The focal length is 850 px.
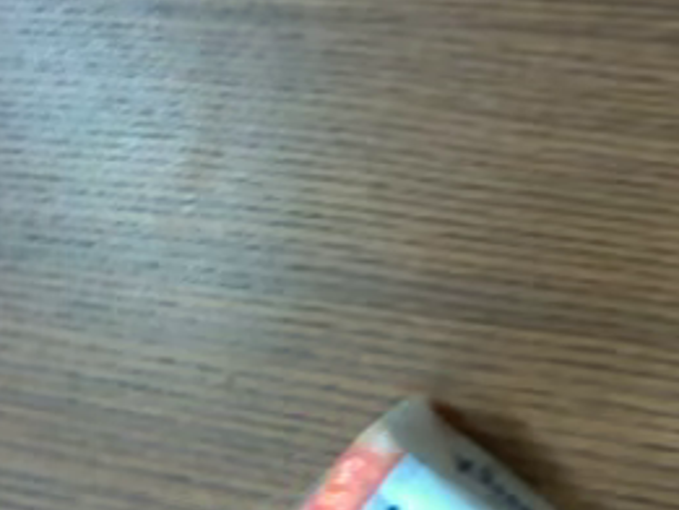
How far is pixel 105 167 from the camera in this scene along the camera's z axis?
0.17 metres

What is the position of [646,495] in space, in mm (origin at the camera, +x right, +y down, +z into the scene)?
(52, 40, 135)

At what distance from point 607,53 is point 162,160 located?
0.268ft

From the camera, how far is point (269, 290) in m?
0.15

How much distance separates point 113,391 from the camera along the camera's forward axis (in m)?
0.17

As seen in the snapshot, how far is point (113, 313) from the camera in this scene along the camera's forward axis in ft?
0.54

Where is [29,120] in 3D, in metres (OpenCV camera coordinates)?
(-0.058, -0.025, 0.170)

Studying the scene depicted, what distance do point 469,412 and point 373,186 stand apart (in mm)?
43

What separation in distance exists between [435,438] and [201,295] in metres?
0.05

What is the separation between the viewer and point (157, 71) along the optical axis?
161mm

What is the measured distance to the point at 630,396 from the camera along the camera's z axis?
135mm

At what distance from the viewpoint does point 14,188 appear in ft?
0.56

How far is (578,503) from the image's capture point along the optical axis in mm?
138

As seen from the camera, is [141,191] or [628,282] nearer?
[628,282]

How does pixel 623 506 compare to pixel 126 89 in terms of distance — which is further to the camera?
pixel 126 89

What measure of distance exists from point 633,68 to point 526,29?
0.02 m

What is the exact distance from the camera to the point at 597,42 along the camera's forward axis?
0.14m

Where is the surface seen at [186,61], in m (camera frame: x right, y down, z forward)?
(-0.027, -0.035, 0.160)

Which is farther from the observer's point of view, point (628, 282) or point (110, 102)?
point (110, 102)

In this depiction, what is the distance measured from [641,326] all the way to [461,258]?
3.2 centimetres

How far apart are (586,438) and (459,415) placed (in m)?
0.02
